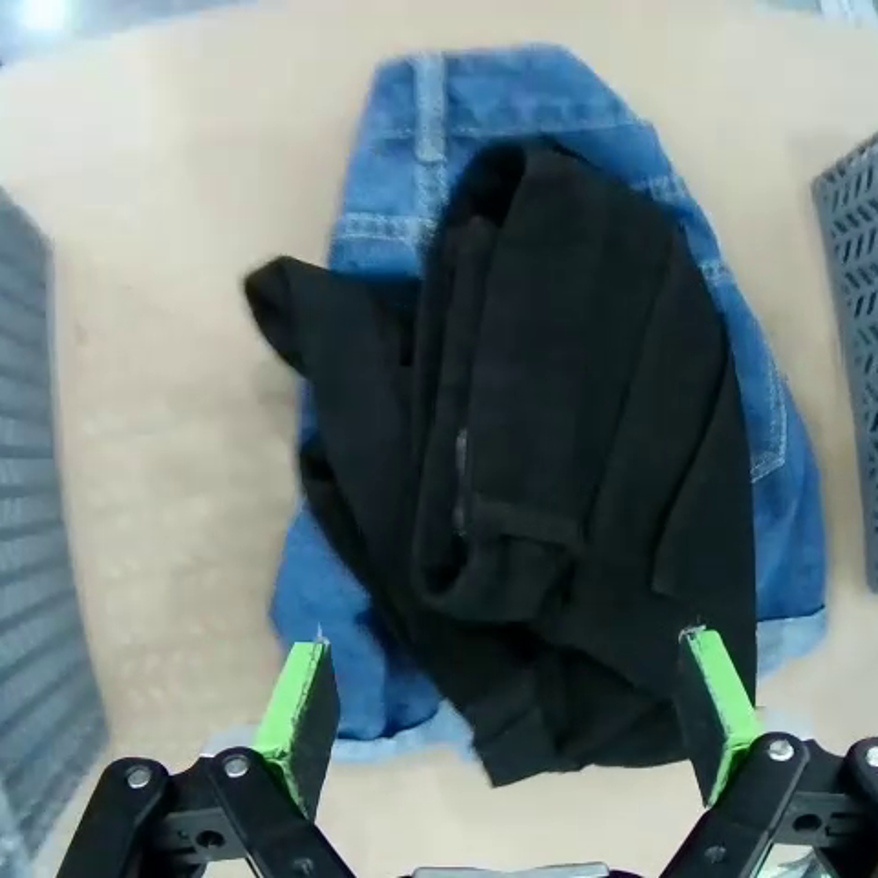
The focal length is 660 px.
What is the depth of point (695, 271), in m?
0.274
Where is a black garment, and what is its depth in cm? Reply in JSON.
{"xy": [525, 461], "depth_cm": 22.9}
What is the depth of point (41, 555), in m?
0.243
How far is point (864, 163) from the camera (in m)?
0.313
